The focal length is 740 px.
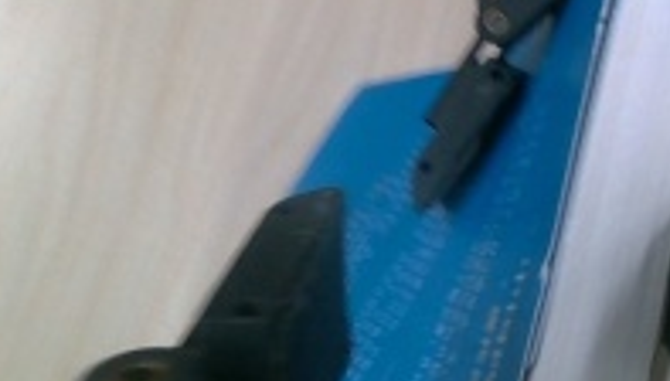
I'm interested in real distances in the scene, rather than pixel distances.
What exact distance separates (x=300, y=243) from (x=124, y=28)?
319 mm

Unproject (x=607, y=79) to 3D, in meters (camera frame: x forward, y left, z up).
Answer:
(0.108, -0.042, 0.017)

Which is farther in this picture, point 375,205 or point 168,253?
point 168,253

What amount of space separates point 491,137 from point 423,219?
0.027m

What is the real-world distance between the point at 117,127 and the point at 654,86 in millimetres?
311

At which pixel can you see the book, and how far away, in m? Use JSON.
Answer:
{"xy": [603, 233], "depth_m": 0.110}

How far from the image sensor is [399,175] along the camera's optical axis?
20.8 centimetres

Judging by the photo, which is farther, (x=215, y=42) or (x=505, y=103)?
(x=215, y=42)

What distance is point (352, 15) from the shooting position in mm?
362

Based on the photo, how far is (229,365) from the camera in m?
0.076

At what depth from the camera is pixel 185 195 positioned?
352 millimetres

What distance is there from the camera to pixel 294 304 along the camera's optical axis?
0.268 ft

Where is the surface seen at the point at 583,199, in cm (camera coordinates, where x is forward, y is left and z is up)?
(10.8, -3.8, -0.1)

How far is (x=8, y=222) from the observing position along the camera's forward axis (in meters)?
0.367

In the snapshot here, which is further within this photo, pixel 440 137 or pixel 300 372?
pixel 440 137

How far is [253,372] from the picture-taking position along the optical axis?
75 mm

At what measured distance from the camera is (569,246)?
108 millimetres

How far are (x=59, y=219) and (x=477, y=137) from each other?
25.3 centimetres
